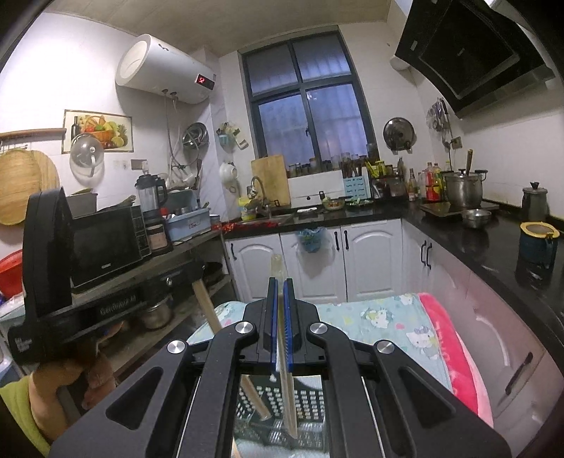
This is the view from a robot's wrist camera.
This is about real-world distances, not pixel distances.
Q: Tell me the distance between the point at (251, 244) and the point at (287, 224).
A: About 0.30 meters, straight-line.
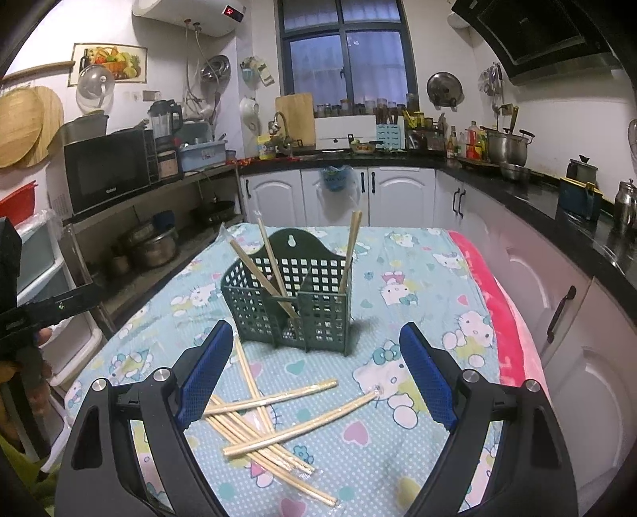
Q: Tell me the distance between the point at (316, 263) and the point at (482, 314).
A: About 0.30 meters, straight-line.
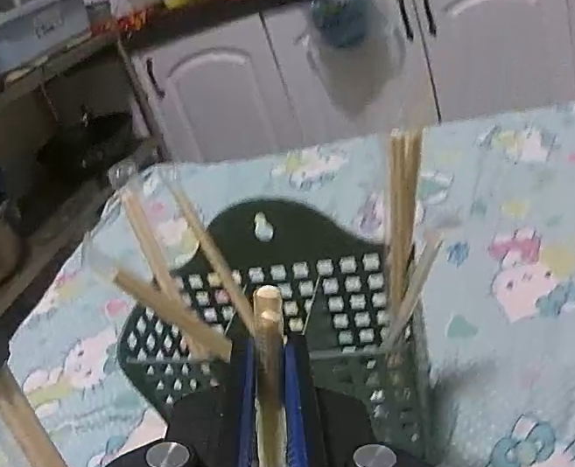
Q: Tell me the distance between the point at (283, 228) and the point at (161, 335).
A: About 0.11 meters, straight-line.
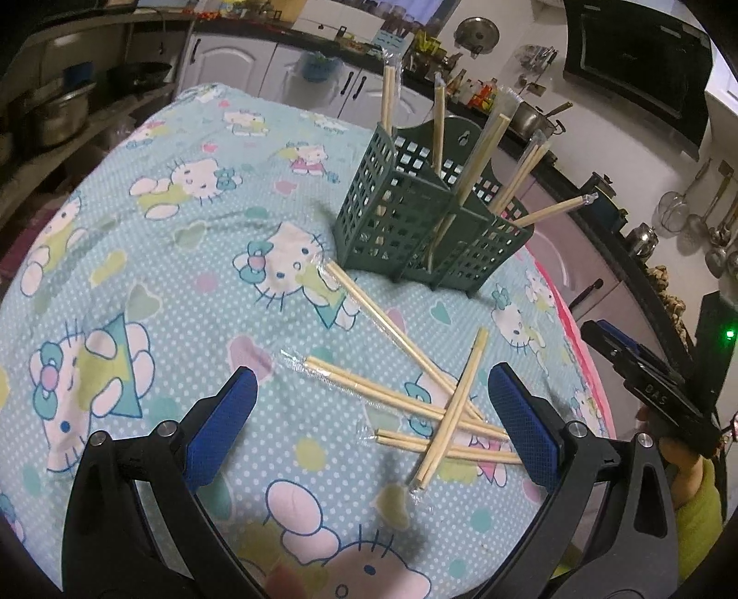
Q: Tell me the distance between the point at (550, 83) and the point at (450, 530).
A: About 1.96 meters, straight-line.
